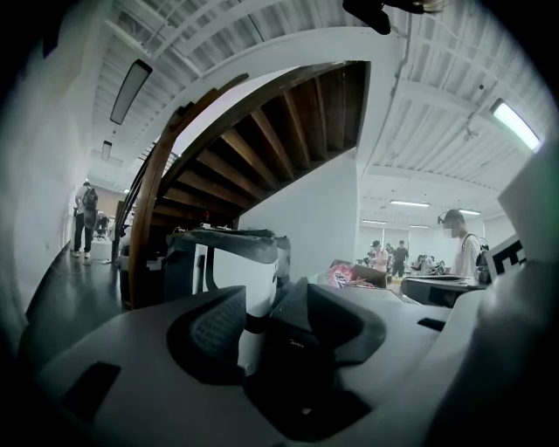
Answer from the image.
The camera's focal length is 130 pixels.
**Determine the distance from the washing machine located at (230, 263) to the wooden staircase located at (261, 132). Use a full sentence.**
The segment joining the washing machine located at (230, 263) and the wooden staircase located at (261, 132) has a length of 1.077m.

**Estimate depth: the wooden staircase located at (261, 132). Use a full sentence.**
Looking through the camera, the wooden staircase located at (261, 132) is about 1.039m away.

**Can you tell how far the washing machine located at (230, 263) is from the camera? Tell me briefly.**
The washing machine located at (230, 263) sits 0.612m from the camera.

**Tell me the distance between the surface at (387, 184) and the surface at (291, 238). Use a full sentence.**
distance from the surface at (387, 184) to the surface at (291, 238) is roughly 2.953m

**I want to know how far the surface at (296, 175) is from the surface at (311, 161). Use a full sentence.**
The actual distance between the surface at (296, 175) and the surface at (311, 161) is close to 0.320m.

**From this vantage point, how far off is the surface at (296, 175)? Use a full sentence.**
Looking through the camera, the surface at (296, 175) is about 1.974m away.

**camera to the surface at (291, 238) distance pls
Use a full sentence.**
The camera sees the surface at (291, 238) at a depth of 1.945m.

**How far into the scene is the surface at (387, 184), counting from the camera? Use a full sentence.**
The z-distance from the camera to the surface at (387, 184) is 2.777m.

